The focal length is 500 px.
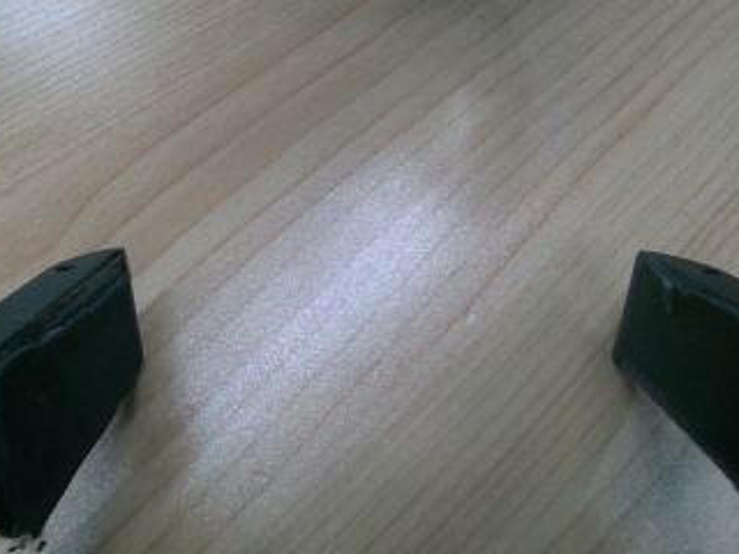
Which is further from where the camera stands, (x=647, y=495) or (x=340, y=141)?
(x=340, y=141)

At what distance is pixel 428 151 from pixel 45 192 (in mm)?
87

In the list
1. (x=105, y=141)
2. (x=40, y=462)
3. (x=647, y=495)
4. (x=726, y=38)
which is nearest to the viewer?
(x=40, y=462)

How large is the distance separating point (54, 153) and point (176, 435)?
2.83 inches

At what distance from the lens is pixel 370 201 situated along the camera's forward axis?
11.1cm

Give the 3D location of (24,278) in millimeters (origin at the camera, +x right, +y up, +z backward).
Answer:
(-71, 0, -99)

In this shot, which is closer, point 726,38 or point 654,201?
point 654,201

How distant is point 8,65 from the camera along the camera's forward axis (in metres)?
0.121

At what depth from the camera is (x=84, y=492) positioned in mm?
85

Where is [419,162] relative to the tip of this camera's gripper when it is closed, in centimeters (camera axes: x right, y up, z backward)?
(0.7, 2.8, -0.4)

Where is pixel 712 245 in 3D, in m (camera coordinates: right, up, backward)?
(0.075, 0.007, -0.112)

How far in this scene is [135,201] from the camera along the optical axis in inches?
4.25

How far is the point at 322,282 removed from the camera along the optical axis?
0.103 m

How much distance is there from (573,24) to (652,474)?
113mm

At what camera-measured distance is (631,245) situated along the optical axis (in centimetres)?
11.1

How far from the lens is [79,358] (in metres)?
0.068

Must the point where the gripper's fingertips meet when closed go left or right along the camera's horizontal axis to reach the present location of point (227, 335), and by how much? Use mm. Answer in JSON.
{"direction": "left", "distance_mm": 33}

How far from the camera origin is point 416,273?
0.106 metres

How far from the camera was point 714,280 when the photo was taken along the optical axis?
0.075 metres

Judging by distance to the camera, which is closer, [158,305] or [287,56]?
[158,305]

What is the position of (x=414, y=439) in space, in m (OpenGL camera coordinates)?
(0.008, -0.030, -0.093)

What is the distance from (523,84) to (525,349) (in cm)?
6.9

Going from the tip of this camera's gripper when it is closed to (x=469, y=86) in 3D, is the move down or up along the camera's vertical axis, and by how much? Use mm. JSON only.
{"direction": "up", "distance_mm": 50}

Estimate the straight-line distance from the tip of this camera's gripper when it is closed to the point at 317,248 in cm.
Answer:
1.9

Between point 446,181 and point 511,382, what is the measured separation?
0.152 ft

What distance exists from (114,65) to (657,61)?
139 mm

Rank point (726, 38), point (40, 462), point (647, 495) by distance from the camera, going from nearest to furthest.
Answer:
point (40, 462), point (647, 495), point (726, 38)
